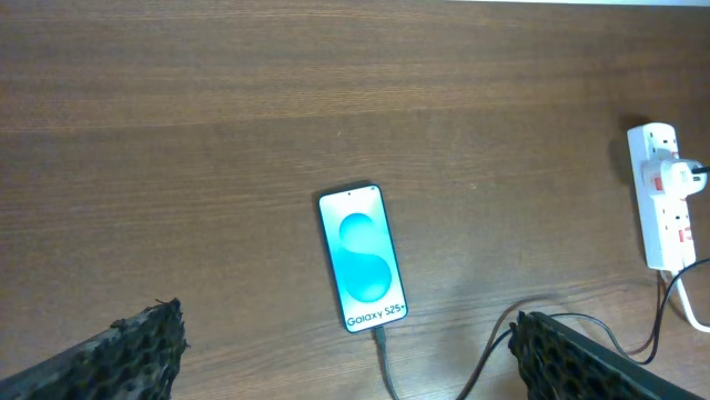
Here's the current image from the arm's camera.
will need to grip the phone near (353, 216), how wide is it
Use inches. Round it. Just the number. 3
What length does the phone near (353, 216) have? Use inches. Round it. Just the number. 6
